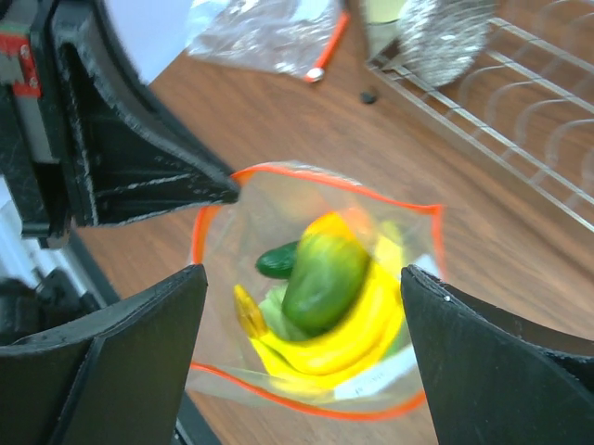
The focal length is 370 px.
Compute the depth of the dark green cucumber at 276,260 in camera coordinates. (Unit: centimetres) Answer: I'd say 33.9cm.
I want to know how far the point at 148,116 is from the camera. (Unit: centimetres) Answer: It's about 16.4cm away.
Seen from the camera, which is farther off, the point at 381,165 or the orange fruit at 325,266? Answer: The point at 381,165 is further away.
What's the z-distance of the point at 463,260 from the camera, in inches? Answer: About 15.7in.
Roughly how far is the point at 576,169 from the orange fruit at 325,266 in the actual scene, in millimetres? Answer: My estimate is 314mm.
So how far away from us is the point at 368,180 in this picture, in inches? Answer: 18.2in from the camera.
